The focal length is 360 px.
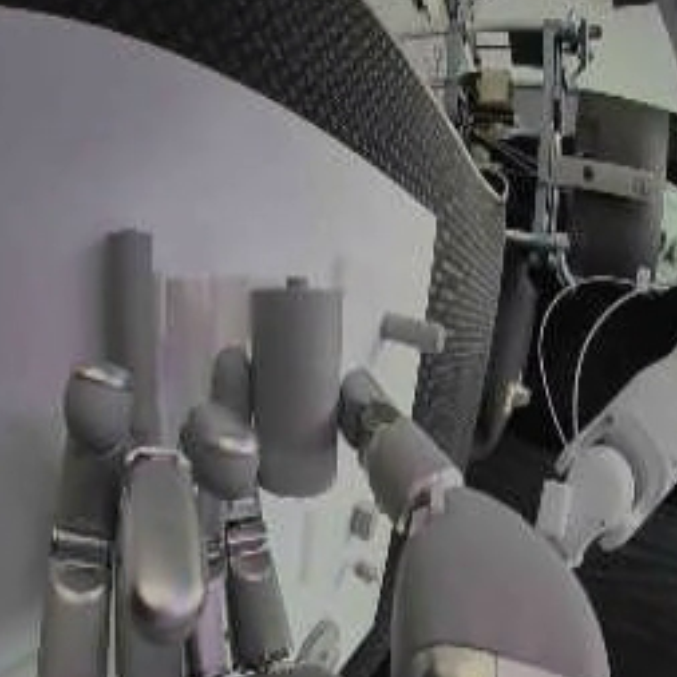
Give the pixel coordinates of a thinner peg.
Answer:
(132, 301)

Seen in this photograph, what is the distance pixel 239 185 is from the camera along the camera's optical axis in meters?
0.144

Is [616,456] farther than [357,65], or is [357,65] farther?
[616,456]

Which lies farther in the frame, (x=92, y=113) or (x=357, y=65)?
(x=357, y=65)

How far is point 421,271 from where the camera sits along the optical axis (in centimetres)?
31.7

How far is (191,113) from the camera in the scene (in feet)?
0.400

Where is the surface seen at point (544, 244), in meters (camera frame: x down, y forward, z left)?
(-0.282, 1.126, -0.688)

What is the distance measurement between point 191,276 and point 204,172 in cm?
3.3

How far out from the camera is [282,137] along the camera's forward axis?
16.2 cm

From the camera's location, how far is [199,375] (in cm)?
12.7

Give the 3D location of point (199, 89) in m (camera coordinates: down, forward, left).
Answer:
(-0.079, 0.123, 0.049)

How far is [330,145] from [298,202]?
0.039 metres

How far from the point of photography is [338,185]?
0.659ft

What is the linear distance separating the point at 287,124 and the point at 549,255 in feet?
4.197

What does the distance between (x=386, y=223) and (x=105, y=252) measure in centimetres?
18.9

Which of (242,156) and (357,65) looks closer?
(242,156)

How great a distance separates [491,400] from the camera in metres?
1.329

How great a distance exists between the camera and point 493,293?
2.108 feet

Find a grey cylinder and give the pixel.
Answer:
[298, 373]
